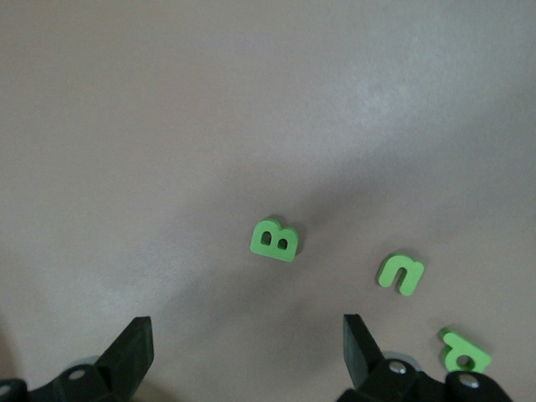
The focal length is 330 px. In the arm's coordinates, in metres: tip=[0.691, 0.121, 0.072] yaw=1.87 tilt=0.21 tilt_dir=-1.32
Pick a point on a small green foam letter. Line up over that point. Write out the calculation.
Small green foam letter: pixel (272, 242)
Spot straight below the gripper: (274, 275)
Offset right in the picture ≈ 0.000 m
Offset up in the picture ≈ 0.025 m
Picture right, in the arm's axes = (cos(yaw), sin(yaw)) = (cos(1.87), sin(1.87)) = (-0.295, 0.956)
Picture up, in the arm's axes = (-sin(yaw), cos(yaw)) = (-0.956, -0.295)
Move = offset right × picture right + offset up × picture up = 0.000 × (-0.295, 0.956) + 0.025 × (-0.956, -0.295) = (-0.024, -0.007) m
Goal = tip + move = (0.691, 0.121) + (-0.024, -0.007) = (0.667, 0.114) m
Length of the move = √((-0.024)² + (-0.007)²) = 0.025 m
Lined up to begin with (within 0.02 m)? 0.025 ≥ 0.02, so no
